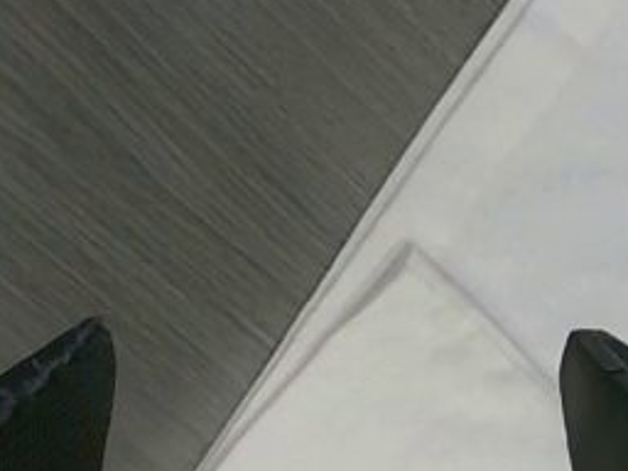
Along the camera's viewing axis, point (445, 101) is 326 mm out.
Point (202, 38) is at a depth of 315 mm.
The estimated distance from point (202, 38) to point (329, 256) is 83 mm.
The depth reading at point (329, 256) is 327 mm.
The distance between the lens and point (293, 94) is 320 mm.
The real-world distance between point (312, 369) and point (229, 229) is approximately 55 mm.
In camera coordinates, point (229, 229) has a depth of 322 mm.
